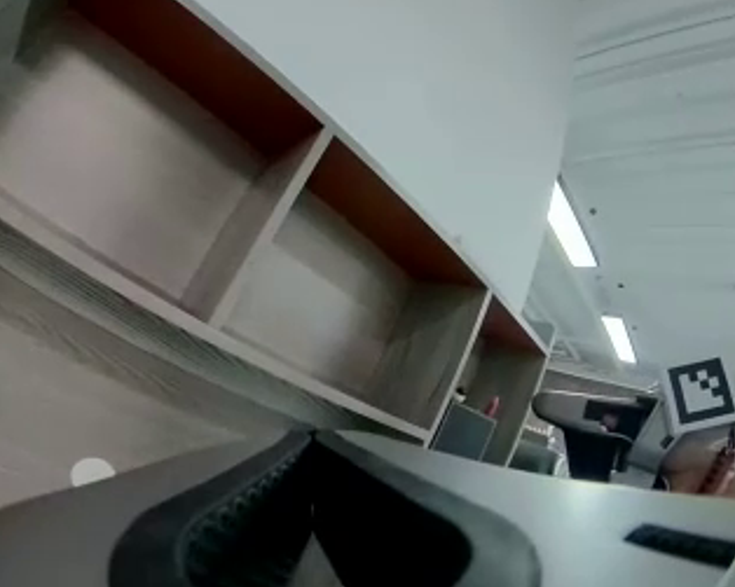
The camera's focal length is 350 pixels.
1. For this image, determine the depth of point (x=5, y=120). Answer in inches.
8.3
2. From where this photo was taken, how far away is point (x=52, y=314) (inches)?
10.5
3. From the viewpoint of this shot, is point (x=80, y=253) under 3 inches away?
no
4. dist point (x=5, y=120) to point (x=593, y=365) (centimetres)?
638.2
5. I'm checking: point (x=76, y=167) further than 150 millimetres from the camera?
yes
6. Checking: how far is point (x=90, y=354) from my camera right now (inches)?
11.6
